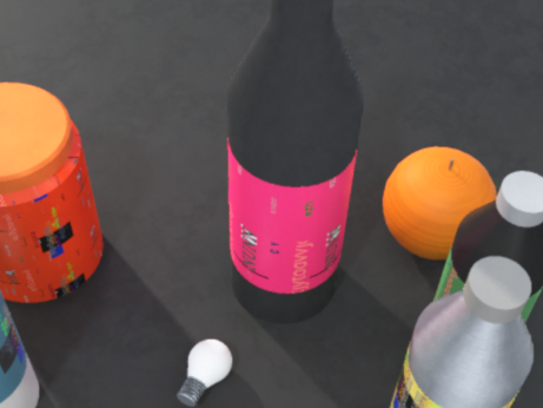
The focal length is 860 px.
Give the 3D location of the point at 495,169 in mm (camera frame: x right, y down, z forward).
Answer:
(185, -29, 695)

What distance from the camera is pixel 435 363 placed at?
0.424 metres

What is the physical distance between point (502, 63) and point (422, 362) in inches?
16.84

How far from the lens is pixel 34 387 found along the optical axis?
0.553 m

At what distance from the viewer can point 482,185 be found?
1.939 ft

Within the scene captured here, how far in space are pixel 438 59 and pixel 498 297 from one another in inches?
16.88

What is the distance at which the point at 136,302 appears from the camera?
1.996ft

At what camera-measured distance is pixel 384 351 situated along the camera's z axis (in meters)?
0.587

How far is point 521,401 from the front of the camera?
0.565 metres

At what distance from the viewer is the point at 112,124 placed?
713 mm

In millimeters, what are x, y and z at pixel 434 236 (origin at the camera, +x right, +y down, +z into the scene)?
(113, 23, 588)

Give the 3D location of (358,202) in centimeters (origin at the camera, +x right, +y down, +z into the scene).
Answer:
(6.8, -0.1, 67.0)

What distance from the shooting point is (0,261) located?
1.845ft

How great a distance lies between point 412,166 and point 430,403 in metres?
0.206

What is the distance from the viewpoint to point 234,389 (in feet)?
1.863
